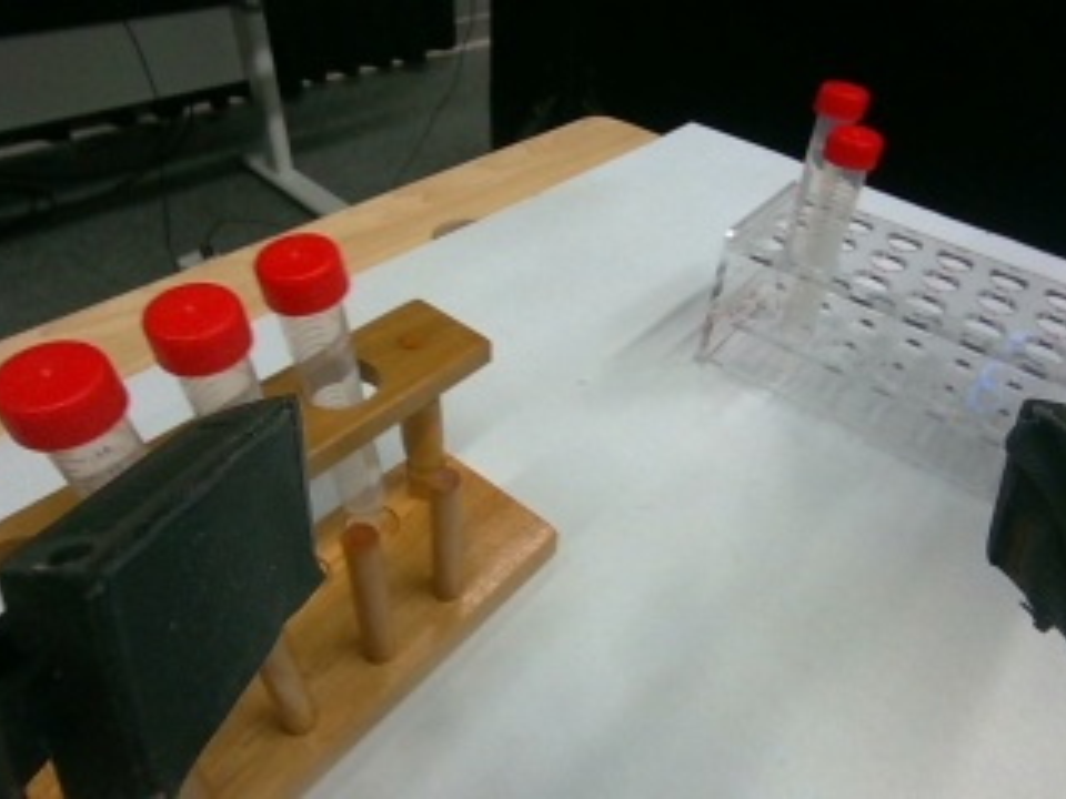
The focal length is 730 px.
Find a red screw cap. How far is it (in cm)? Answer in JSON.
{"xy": [54, 391], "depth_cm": 13.5}
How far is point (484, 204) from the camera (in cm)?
52.0
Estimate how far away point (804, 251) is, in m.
0.316
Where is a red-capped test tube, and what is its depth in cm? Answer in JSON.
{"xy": [301, 271], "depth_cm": 17.1}
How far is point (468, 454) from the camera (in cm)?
31.1
